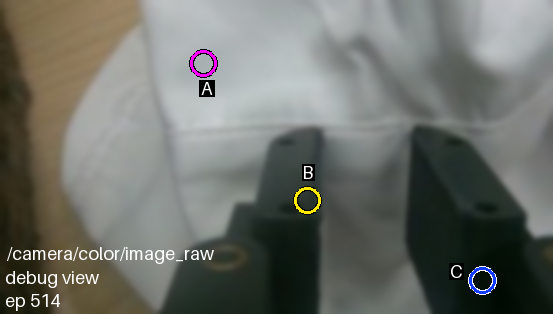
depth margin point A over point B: 3.5 cm
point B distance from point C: 2.8 cm
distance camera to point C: 7.5 cm
